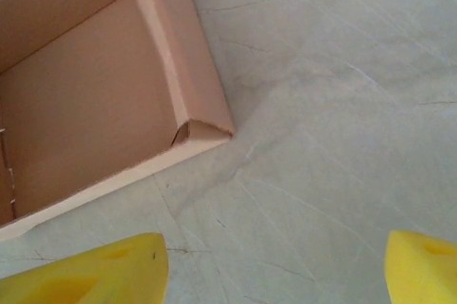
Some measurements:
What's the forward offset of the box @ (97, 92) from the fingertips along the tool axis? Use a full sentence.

Ignoring sideways offset, the box is ahead of the fingertips along the approach axis by 4.6 inches.

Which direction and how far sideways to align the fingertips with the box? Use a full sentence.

The left/right displacement of the box relative to the tool tip is 3.7 inches to the left.

